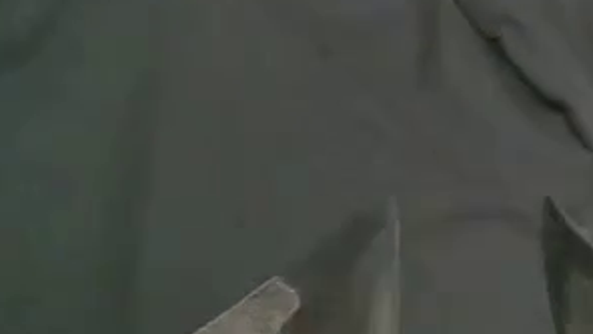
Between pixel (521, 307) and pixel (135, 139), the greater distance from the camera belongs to pixel (521, 307).
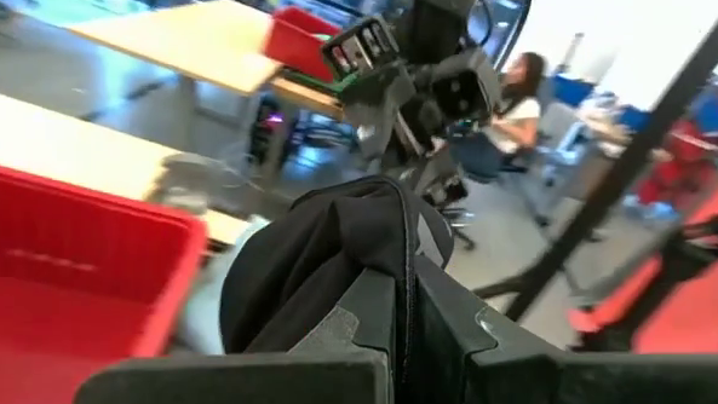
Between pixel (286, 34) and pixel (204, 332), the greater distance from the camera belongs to pixel (286, 34).
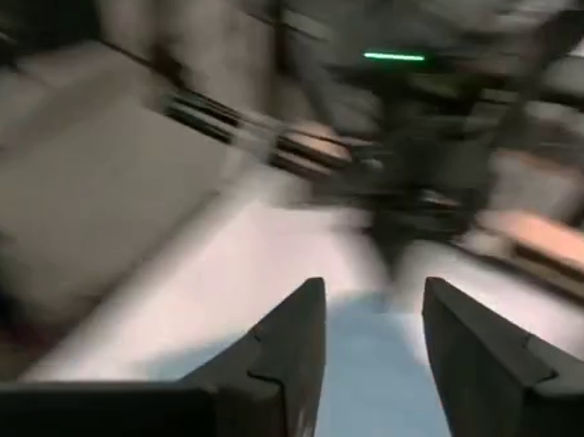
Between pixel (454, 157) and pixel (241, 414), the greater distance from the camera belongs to pixel (454, 157).
